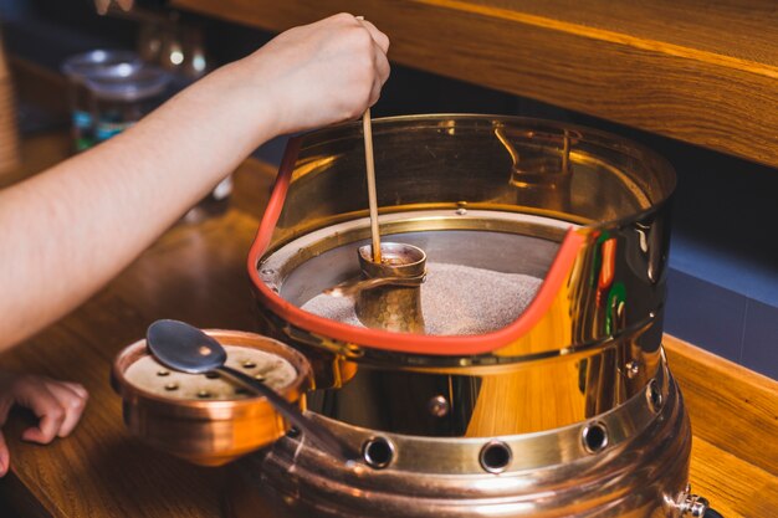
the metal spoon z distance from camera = 990 mm
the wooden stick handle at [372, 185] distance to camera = 1131 mm
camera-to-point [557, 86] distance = 1222 mm
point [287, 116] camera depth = 1064 mm
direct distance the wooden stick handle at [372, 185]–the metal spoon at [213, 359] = 212 mm
